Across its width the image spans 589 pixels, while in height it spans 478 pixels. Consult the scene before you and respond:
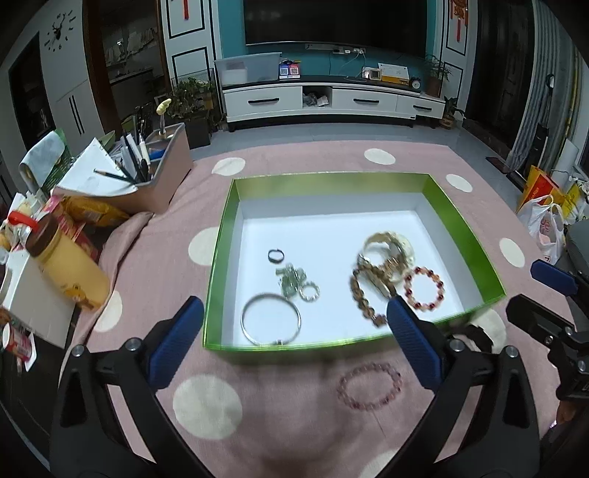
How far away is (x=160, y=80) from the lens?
8.015 feet

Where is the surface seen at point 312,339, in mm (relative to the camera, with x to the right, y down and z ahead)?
(18, 105, 205)

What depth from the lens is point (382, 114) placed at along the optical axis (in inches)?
65.75

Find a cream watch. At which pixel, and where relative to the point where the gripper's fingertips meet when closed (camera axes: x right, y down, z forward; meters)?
[390,246], offset (0.118, -0.018, 0.128)

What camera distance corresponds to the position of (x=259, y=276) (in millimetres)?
256

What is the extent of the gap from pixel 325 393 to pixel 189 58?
7.178 ft

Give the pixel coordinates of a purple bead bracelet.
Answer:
(369, 384)

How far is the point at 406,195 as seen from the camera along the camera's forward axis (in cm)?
30.4

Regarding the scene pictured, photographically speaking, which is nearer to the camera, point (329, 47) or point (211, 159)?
point (211, 159)

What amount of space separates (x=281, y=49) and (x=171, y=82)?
1000 millimetres

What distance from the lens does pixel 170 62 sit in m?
1.299

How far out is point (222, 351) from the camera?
0.138 metres

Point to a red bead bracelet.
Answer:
[423, 288]

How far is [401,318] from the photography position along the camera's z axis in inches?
3.61

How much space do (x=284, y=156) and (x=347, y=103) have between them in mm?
1513

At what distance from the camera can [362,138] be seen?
60.78 inches

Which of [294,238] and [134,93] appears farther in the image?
[134,93]

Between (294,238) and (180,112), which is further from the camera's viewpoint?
(180,112)

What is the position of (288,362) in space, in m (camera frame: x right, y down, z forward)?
(-0.006, 0.115, 0.178)

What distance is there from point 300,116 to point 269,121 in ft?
0.843

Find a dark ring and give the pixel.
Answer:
[276, 254]

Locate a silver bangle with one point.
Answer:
[270,318]

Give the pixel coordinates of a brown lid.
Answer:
(43, 235)
